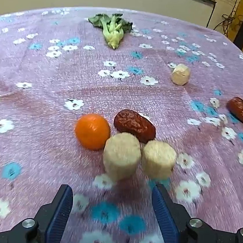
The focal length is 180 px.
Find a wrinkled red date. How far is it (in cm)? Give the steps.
Location: (134, 124)
Opposite edges: (115, 116), (156, 135)
Size in the image = √((156 − 115)² + (135 − 116)²) = 45 px
Real size ≈ 4.5 cm
Distance from the camera = focal length × real size ÷ size in the image = 180 × 4.5 ÷ 45 = 18.0 cm
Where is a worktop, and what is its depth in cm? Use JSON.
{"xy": [33, 102], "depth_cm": 20.4}
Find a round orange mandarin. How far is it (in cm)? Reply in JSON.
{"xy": [92, 131], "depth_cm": 16.0}
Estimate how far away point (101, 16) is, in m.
0.359
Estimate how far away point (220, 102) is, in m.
0.251
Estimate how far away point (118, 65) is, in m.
0.269
